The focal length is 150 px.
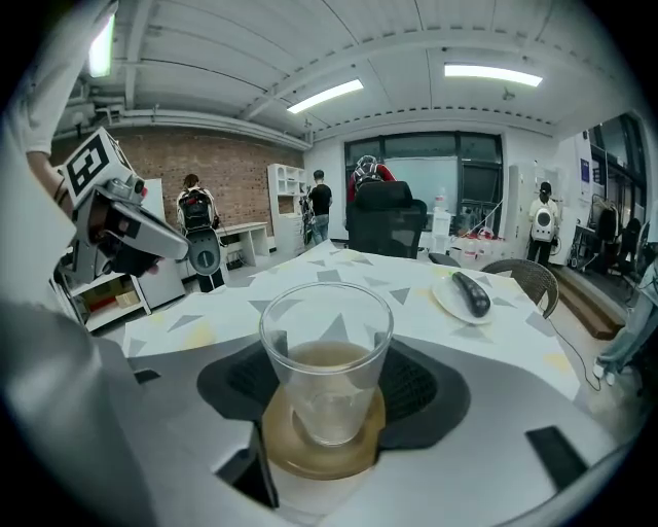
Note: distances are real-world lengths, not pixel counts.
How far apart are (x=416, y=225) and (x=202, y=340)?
3.338 ft

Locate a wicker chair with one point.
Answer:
(524, 276)

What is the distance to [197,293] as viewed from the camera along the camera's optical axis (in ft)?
1.062

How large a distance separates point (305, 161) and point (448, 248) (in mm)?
3986

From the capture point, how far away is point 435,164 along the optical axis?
2.541 metres

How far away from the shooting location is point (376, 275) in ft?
1.342

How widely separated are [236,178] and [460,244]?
169.72 inches

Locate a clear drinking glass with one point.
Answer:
(327,355)

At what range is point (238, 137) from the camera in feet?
7.568

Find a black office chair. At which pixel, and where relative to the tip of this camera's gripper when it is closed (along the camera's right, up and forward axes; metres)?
[386,229], offset (0.343, 0.229, 0.804)

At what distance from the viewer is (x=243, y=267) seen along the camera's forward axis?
2.624 meters

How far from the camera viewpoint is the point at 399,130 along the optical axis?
8.452 feet

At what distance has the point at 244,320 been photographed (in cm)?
24.6

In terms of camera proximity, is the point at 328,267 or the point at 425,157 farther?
the point at 425,157

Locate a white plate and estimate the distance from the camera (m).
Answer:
[452,301], 0.254 m

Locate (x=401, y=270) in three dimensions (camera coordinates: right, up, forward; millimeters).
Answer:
(204, -35, 427)

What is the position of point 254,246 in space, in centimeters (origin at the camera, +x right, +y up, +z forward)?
(-149.1, 22.2, 286.2)

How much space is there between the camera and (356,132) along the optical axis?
116.74 inches

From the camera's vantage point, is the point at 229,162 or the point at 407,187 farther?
the point at 229,162

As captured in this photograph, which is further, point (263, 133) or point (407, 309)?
point (263, 133)

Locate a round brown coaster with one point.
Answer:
[321, 458]

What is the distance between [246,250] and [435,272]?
293.4 centimetres
